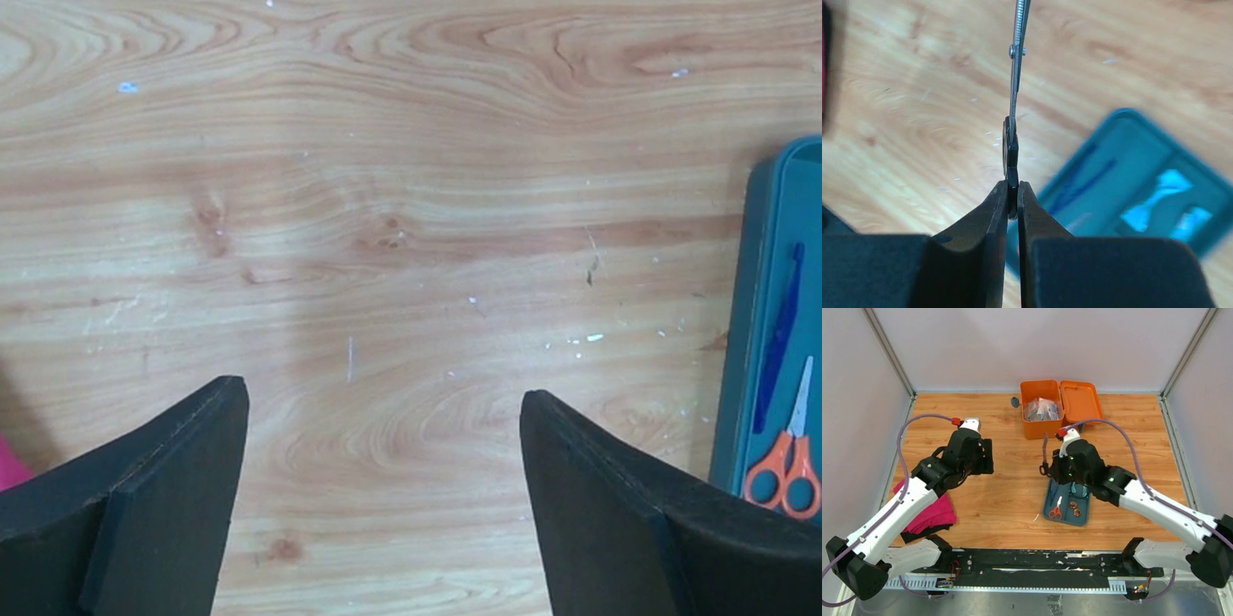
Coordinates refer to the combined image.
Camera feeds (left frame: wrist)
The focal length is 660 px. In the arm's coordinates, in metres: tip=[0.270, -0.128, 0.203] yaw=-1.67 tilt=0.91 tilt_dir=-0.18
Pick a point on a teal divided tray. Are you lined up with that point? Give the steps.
Teal divided tray: pixel (738, 401)
Going straight down, the gripper lands at: (343, 362)
Offset right in the image ≈ 0.211 m
Offset up in the image ≈ -0.016 m
Image right, in the arm's axes = (cos(yaw), sin(yaw)) = (cos(-1.67), sin(-1.67)) = (-0.099, -0.995)
Image up, in the arm's axes = (-sin(yaw), cos(yaw)) = (0.995, -0.099)
Move = offset right × image right + offset up × image up = 0.211 × (-0.099, -0.995) + (-0.016) × (0.995, -0.099) = (-0.037, -0.208) m
Goal = tip + move = (0.270, -0.128) + (-0.037, -0.208) = (0.233, -0.336) m
Distance to move = √((-0.037)² + (-0.208)²) = 0.211 m
Lined up (within 0.02 m)? 0.211 ≥ 0.02, so no
